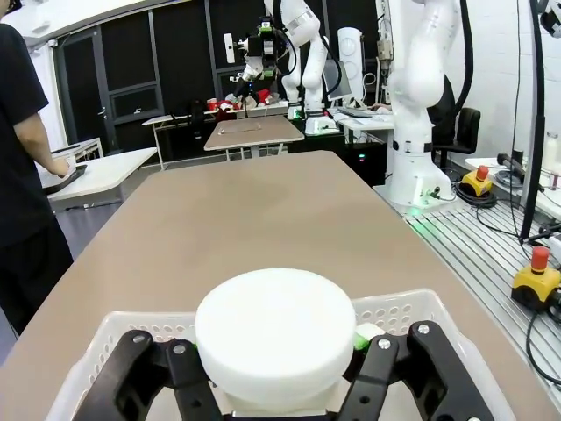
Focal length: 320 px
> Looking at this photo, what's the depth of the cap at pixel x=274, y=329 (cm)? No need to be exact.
9cm
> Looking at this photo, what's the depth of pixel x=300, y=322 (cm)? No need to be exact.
9cm
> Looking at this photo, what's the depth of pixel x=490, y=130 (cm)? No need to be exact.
254cm
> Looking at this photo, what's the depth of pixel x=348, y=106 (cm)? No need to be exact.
263cm
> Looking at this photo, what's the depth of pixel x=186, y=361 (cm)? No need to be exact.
9cm
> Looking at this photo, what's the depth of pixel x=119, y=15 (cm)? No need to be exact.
344cm
